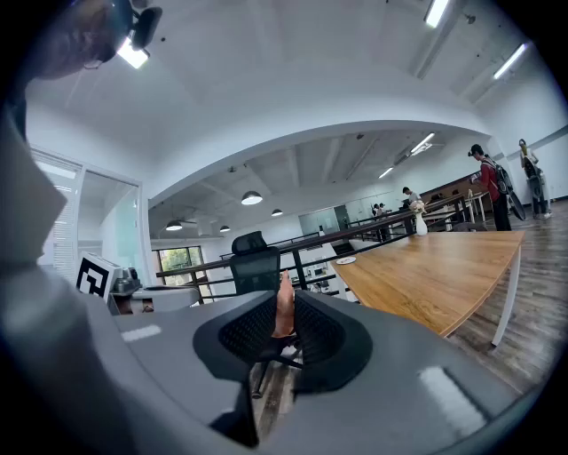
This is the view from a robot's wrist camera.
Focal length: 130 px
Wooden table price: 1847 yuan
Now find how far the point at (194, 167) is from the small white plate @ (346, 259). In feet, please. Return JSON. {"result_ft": 6.6}
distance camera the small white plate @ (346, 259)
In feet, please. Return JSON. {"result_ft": 3.3}
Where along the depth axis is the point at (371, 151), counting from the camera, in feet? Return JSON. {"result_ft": 13.2}
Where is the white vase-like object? It is on the wooden table, near its far edge.
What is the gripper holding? Nothing clearly visible
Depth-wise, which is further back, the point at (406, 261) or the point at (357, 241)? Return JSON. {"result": "point at (357, 241)"}
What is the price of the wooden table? 1847 yuan
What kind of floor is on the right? Wood-look plank flooring
